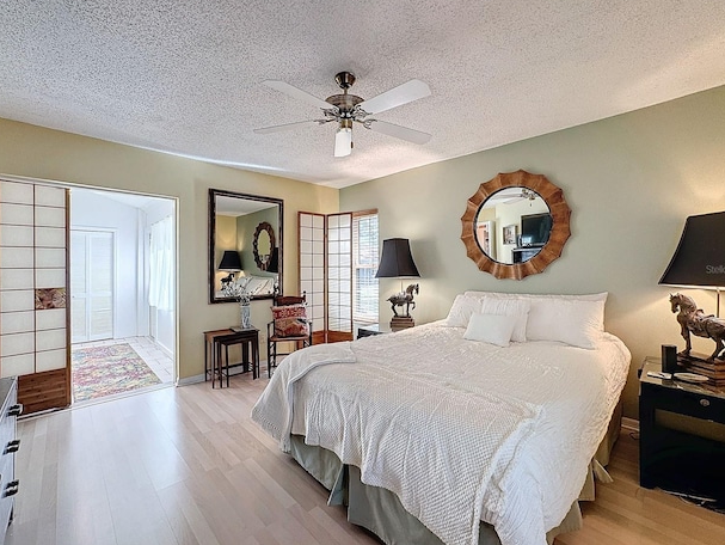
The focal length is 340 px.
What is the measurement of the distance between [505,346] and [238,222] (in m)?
3.62

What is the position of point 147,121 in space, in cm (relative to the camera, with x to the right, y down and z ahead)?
(-189, -133, 303)

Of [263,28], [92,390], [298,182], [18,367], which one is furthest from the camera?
[298,182]

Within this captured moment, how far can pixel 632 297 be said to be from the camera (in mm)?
2837

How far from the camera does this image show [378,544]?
1730 mm

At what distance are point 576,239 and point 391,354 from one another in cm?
212

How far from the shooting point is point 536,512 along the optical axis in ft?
4.10

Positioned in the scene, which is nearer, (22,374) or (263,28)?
(263,28)

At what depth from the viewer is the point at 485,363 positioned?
2249 millimetres

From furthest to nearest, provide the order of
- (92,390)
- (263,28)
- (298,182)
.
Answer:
(298,182) > (92,390) > (263,28)

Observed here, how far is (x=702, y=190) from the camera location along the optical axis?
8.24ft

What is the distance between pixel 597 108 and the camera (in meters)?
2.76

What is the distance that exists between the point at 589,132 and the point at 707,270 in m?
1.56

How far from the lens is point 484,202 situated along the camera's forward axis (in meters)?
3.77

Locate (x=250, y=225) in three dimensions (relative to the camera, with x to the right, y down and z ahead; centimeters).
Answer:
(-155, -66, 475)

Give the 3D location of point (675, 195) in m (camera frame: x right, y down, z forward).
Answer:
(2.45, -0.61, 2.63)

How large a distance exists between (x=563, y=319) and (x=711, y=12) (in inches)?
81.3

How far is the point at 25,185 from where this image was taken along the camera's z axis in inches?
130

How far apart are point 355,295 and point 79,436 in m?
3.44

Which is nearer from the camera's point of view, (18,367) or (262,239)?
(18,367)

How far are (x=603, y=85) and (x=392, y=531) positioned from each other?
3124mm

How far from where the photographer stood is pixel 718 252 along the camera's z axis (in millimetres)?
2101

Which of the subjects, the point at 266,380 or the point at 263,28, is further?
the point at 266,380
